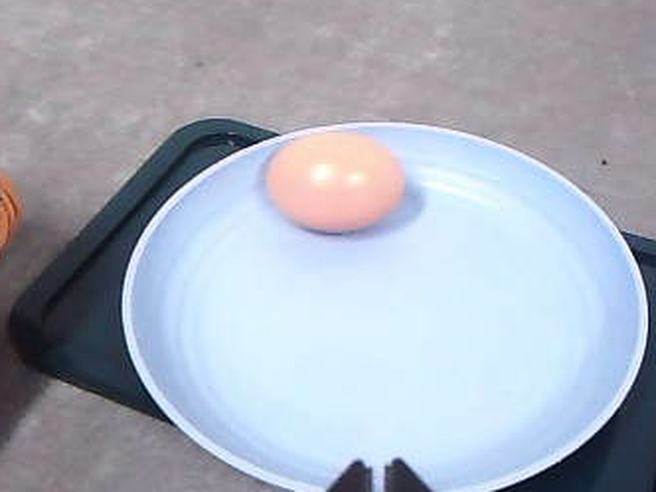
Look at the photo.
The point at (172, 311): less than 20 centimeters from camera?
no

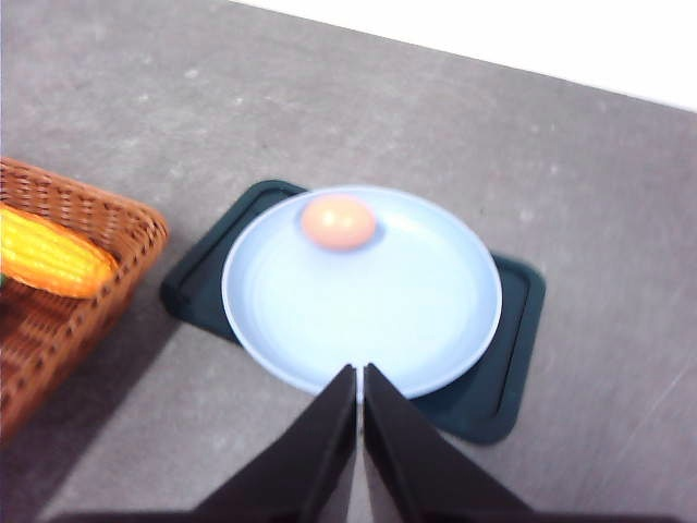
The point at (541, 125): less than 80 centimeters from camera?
yes

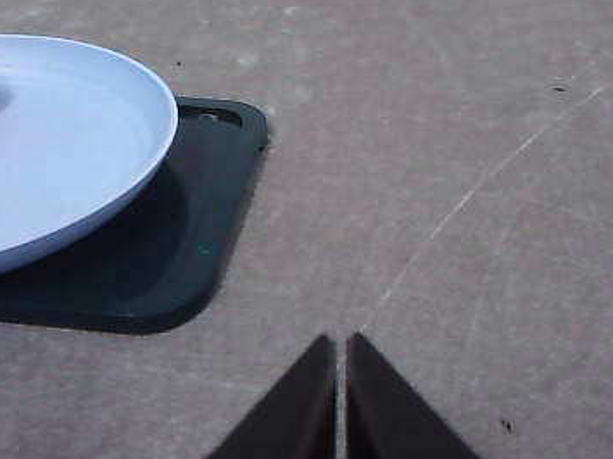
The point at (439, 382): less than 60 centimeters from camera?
yes

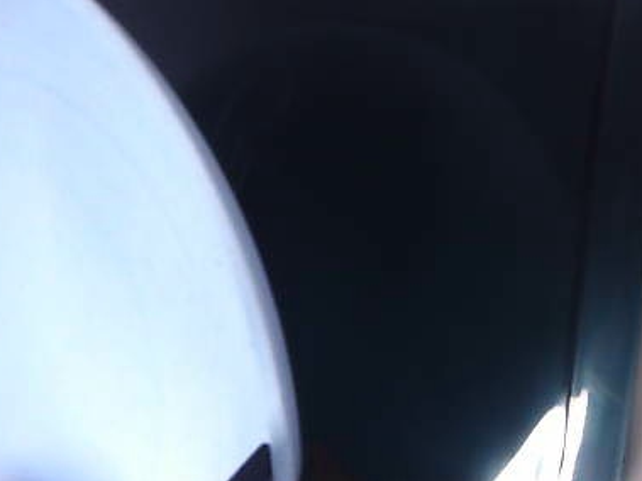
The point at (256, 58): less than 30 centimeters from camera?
yes

